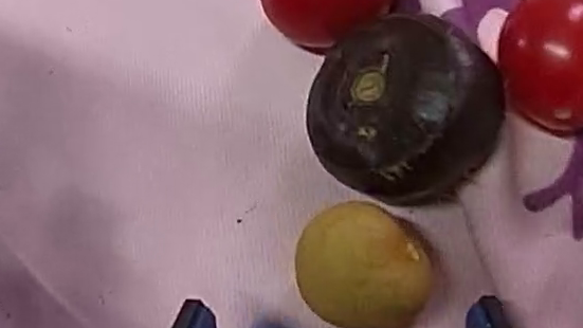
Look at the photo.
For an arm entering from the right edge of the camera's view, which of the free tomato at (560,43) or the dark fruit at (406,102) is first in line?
The free tomato
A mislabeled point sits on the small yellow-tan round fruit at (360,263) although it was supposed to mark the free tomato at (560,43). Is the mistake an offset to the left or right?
Left
